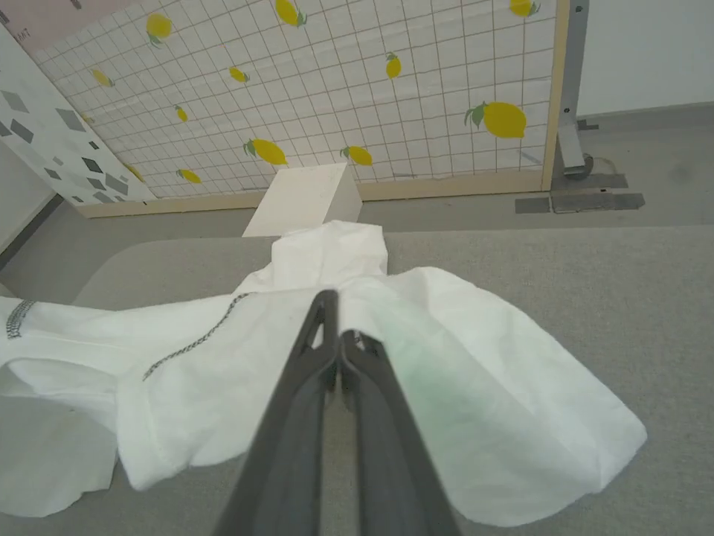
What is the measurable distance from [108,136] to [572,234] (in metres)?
1.279

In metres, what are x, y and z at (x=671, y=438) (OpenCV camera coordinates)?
(0.213, 0.115, 0.258)

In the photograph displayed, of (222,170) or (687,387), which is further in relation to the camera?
(222,170)

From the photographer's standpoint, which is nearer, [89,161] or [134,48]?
[134,48]

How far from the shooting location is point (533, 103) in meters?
0.743

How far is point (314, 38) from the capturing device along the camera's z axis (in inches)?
28.75

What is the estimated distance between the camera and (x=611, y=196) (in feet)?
2.725

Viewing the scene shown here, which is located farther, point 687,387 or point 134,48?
point 134,48

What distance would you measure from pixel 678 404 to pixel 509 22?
63.9cm

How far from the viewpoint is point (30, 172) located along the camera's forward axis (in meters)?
1.641

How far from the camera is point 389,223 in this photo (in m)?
0.980

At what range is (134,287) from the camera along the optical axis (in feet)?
1.762

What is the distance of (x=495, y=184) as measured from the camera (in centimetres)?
91.6

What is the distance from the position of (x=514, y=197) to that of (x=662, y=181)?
294 mm

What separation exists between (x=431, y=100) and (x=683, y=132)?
615 millimetres

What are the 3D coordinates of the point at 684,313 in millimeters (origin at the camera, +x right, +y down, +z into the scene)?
(263, 36, 309)

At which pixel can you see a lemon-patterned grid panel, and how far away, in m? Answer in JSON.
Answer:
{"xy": [370, 97], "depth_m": 0.809}

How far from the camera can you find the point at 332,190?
0.908 meters
